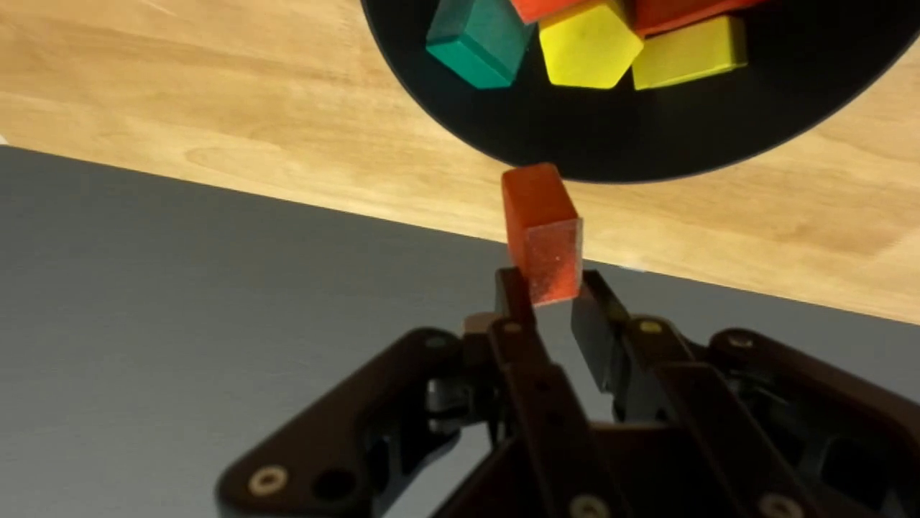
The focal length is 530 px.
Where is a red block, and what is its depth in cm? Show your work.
Pixel: (541, 195)
Endpoints: (537, 165), (552, 302)
Span in pixels = √((552 - 537)² + (302 - 165)²) = 138 px
Physical span ≈ 4.2 cm
Distance = focal length · physical span / span in pixels = 530 · 4.2 / 138 = 16.1 cm
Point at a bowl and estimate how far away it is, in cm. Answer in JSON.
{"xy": [610, 147], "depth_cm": 23.9}
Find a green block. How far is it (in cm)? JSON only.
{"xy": [479, 43], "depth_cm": 20.2}
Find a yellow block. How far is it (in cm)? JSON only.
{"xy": [589, 47], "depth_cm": 20.4}
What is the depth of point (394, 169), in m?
0.369
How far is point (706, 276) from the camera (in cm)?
41.6
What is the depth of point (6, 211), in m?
0.454
